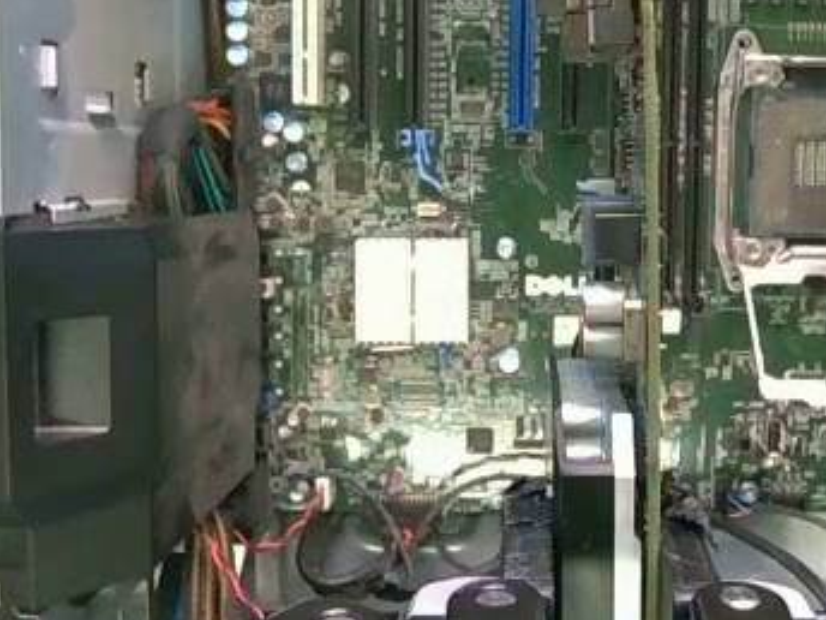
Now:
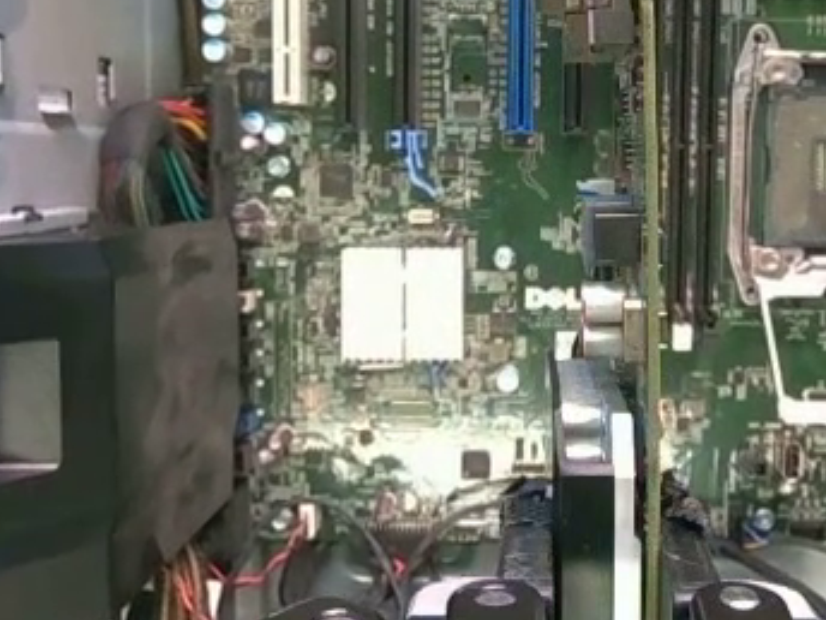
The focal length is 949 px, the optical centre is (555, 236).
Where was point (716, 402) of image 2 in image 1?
[703, 382]
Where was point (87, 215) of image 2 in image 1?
[127, 206]
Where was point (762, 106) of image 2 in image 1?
[745, 107]
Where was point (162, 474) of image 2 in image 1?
[194, 442]
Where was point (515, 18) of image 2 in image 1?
[516, 24]
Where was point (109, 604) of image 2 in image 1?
[150, 556]
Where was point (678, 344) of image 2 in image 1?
[668, 328]
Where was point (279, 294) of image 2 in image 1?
[297, 281]
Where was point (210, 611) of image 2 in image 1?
[235, 572]
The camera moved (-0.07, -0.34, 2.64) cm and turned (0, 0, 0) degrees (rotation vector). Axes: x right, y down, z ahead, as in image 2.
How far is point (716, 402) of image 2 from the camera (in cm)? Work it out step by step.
In image 1: (703, 382)
Lens distortion: small
Corrected for the turn = (703, 382) rotated by (0, 0, 0) degrees = (703, 382)
Parallax in y = 382 − 402 = -20 px
Pixels from centre = 382 − 236 = 146 px
Depth = (focal length × move down − pixels from centre × move ahead) / parallax = (949 × (-0.34) − 146 × 2.64) / (-20) = (-322.66 − 385.44) / (-20) = -708.1 / (-20) = 35.4 cm
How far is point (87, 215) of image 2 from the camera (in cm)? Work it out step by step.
In image 1: (127, 206)
Lens distortion: small
Corrected for the turn = (127, 206) rotated by (0, 0, 0) degrees = (127, 206)
Parallax in x = 127 − 87 = 40 px
Pixels from centre = 127 − 555 = -428 px
Depth = (focal length × move right − pixels from centre × move ahead) / parallax = (949 × (-0.07) − (-428) × 2.64) / 40 = (-66.43 − (-1129.92)) / 40 = 1063.49 / 40 = 26.6 cm
